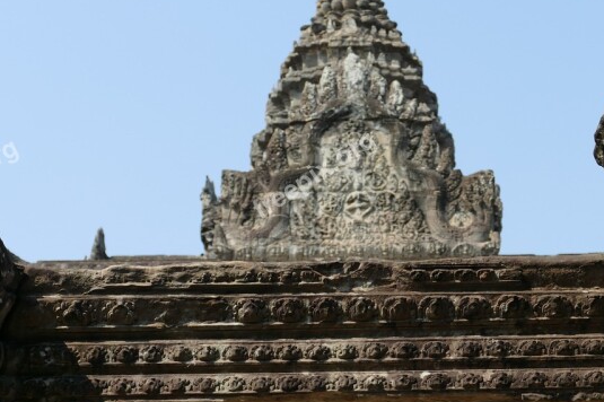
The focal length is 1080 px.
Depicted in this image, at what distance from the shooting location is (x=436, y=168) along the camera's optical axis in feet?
36.7

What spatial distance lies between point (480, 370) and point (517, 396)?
0.54 ft

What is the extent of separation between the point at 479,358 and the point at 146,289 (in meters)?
1.28

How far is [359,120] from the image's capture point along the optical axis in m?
11.6

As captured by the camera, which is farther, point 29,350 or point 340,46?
point 340,46

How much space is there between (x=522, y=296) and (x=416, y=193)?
22.6 feet

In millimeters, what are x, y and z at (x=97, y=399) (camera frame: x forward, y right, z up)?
(4007, -750, -728)

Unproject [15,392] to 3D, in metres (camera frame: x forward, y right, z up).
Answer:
(4.02, -1.05, -0.70)

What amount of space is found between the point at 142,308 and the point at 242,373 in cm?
46

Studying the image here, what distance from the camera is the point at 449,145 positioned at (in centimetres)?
1174

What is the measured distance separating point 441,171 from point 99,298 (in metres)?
7.38

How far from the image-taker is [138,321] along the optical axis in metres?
4.13

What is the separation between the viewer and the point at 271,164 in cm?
1142

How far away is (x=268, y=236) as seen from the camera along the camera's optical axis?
10657mm

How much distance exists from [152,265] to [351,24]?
10098mm

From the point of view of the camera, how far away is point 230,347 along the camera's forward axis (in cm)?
401

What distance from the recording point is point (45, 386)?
158 inches

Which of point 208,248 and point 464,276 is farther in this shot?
point 208,248

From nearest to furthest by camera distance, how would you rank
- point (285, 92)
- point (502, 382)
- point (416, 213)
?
point (502, 382), point (416, 213), point (285, 92)

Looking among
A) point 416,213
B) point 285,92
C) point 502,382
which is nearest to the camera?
point 502,382

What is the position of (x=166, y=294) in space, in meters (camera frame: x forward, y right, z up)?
(4.15, -0.52, -0.35)

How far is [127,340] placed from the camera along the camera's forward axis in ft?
13.5

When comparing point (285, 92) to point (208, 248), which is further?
point (285, 92)
